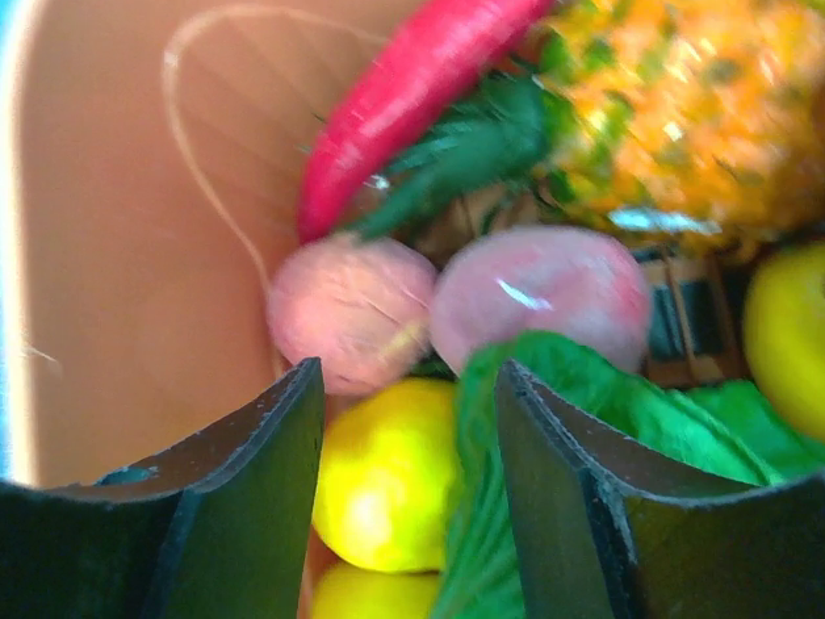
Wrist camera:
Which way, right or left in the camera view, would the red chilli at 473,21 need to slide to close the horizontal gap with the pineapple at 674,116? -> right
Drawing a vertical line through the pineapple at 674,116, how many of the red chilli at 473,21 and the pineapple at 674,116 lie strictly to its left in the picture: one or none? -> one
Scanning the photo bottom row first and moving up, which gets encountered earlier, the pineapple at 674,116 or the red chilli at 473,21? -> the pineapple
